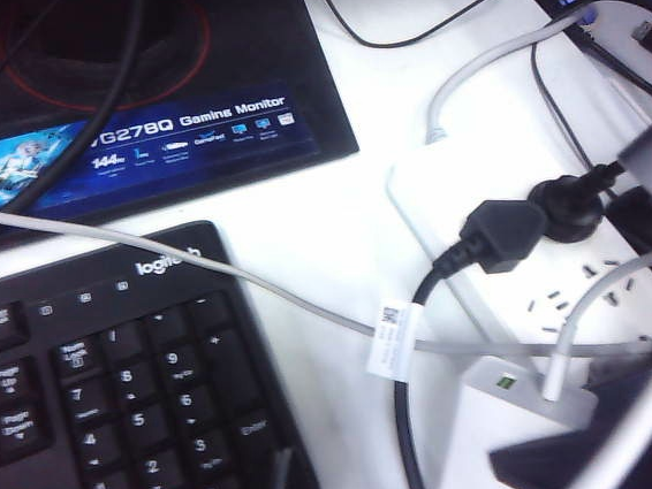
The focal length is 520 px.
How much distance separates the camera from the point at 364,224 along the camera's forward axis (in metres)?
0.299

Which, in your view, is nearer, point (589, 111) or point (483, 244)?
point (483, 244)

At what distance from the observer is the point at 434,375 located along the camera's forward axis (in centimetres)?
26.1

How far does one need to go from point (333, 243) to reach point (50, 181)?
148 millimetres

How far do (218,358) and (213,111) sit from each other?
6.09 inches

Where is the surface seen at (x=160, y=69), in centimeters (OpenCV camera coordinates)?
(-10.1, -10.7, 32.2)

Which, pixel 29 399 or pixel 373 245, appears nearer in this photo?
pixel 29 399

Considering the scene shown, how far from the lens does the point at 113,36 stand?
0.306 metres

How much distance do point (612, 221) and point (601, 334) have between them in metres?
0.086

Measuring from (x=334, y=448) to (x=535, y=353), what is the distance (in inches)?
4.04

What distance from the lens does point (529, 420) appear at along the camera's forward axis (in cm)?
19.0

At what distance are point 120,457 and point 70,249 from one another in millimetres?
112

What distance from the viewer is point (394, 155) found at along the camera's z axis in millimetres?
325

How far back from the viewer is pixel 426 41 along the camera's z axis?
38.0cm

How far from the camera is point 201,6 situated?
0.355 m

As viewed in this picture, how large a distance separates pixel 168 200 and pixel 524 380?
0.653ft

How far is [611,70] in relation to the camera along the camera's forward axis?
0.478m

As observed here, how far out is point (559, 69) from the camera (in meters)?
0.379

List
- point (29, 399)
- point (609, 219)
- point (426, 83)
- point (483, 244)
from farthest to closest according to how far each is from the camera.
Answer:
point (426, 83), point (609, 219), point (483, 244), point (29, 399)

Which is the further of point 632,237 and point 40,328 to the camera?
point 632,237

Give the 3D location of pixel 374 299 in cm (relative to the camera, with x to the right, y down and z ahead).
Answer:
(2.6, 2.9, 27.7)

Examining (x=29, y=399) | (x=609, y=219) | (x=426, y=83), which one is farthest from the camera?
(x=426, y=83)

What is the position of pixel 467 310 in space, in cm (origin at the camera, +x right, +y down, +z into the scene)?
(7.4, 3.4, 27.1)
